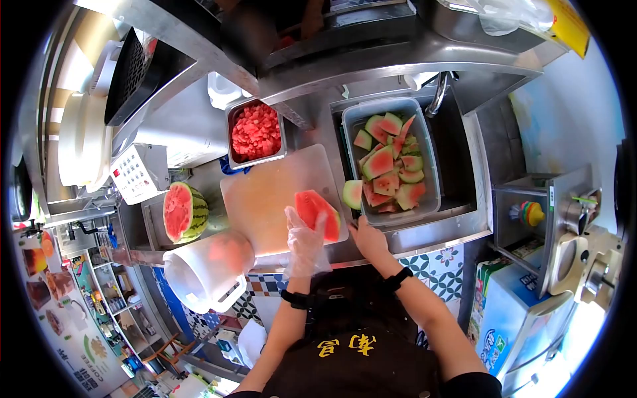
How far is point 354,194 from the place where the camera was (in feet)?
1.83

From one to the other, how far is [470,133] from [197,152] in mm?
821

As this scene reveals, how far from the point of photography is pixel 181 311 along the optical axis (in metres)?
2.13

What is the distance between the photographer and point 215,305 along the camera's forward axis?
42.1 centimetres

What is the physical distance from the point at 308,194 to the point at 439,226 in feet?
1.28

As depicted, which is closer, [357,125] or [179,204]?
[179,204]

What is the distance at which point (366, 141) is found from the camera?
2.247 ft

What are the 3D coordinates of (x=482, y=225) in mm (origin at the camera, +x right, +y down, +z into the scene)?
(512, 110, 492)

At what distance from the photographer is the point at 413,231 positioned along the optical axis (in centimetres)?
54.2

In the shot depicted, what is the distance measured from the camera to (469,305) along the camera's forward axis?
44.61 inches

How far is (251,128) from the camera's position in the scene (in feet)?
1.45

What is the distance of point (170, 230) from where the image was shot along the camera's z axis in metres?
0.57

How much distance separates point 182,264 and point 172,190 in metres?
0.26

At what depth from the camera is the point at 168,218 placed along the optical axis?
0.58 m

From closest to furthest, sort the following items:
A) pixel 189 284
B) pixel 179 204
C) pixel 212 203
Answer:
pixel 189 284 < pixel 179 204 < pixel 212 203

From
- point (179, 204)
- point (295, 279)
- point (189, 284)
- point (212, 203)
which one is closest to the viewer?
point (295, 279)

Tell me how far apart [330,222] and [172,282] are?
50.5 cm

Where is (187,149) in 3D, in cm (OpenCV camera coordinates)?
(-35.9, -11.2, 45.4)

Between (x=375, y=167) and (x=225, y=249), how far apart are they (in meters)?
0.54

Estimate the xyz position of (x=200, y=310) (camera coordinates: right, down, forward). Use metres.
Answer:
(-0.324, 0.320, 0.408)

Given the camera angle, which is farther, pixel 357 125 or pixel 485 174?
pixel 357 125

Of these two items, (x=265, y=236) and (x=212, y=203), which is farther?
(x=212, y=203)

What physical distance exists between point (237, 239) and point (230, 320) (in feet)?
6.43
